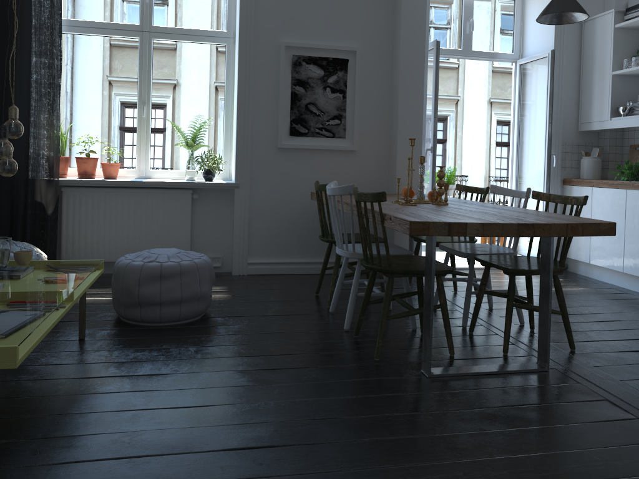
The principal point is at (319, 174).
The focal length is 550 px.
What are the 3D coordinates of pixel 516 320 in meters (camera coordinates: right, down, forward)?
(1.24, 0.92, 3.46)

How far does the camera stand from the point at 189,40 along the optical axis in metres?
4.93

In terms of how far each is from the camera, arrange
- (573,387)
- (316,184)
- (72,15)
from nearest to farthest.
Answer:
(573,387) → (316,184) → (72,15)

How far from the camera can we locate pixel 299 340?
293cm

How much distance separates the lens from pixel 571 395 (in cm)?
233

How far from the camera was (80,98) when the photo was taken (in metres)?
4.77

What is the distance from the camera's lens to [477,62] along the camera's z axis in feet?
45.6

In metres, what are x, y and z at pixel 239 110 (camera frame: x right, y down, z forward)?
(-0.66, -0.52, 4.54)

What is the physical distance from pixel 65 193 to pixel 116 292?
152cm

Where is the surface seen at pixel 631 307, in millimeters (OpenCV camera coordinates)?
(2206, 941, 3881)

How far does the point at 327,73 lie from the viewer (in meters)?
4.71

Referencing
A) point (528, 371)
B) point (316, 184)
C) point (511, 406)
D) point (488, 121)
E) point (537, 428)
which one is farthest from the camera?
point (488, 121)

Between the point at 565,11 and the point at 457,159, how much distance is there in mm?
9988

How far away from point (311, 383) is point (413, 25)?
10.7 feet

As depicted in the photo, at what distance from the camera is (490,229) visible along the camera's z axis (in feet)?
7.92

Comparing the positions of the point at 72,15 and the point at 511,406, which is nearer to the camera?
the point at 511,406

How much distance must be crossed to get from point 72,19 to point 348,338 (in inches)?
143

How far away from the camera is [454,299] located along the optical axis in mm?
3948

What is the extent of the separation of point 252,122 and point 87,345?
2317 millimetres

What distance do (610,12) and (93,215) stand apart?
4.71 metres

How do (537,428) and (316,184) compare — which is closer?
(537,428)

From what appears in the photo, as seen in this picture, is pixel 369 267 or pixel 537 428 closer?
pixel 537 428

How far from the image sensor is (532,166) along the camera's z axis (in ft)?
51.0
